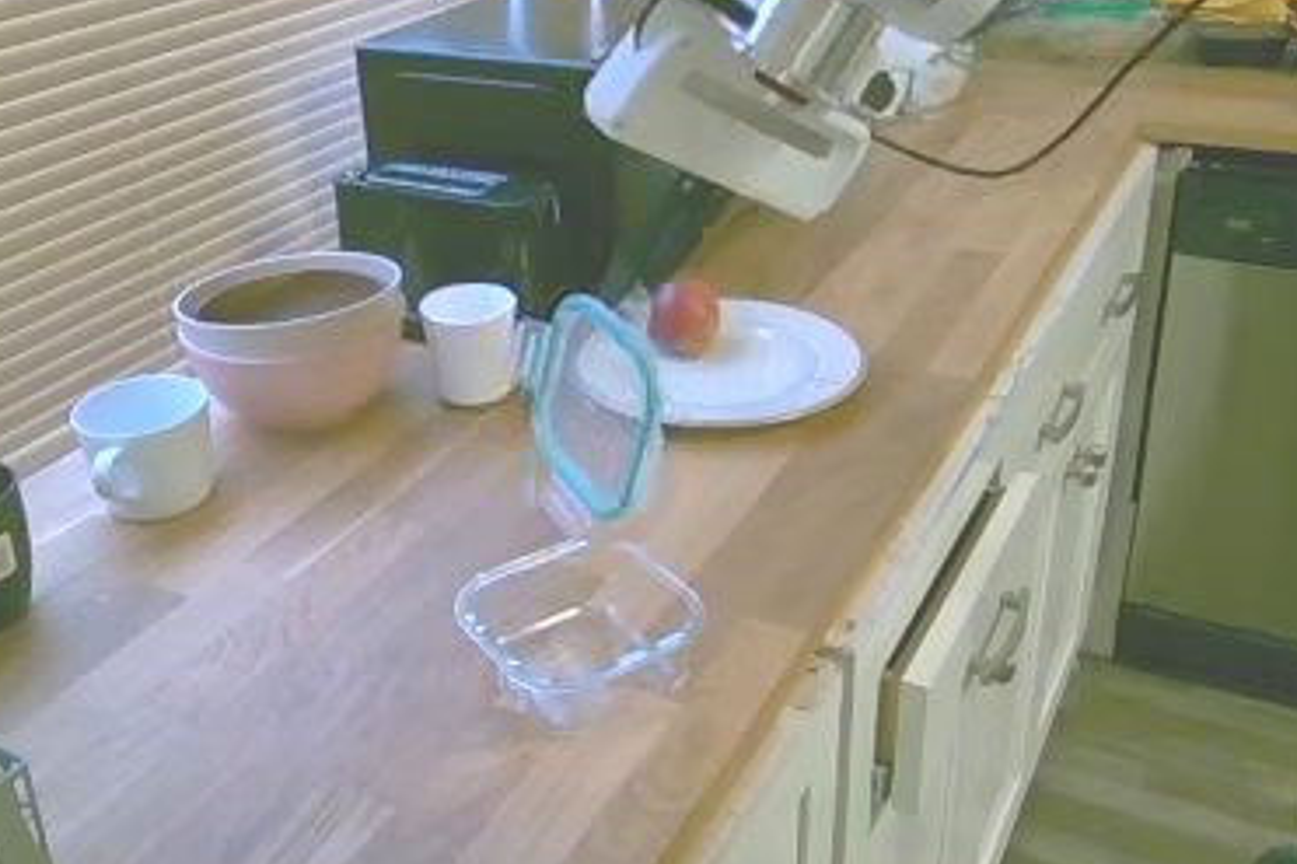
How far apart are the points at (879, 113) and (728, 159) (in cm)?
10.0
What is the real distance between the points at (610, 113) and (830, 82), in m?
0.130
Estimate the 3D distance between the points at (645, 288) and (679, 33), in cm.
17.2
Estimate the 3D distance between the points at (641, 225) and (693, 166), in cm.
5.6
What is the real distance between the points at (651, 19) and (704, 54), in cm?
3.6
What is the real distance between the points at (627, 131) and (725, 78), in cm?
6.5
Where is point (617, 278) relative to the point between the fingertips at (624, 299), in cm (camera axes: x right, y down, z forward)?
-0.5, -1.3, -0.6
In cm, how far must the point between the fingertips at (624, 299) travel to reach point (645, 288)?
1.8
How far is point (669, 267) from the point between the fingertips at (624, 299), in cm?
3.6
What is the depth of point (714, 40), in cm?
75.2
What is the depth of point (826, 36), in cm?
75.7
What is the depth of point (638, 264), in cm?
84.1
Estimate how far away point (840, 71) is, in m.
0.775
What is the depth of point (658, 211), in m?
0.826
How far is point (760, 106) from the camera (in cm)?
80.0
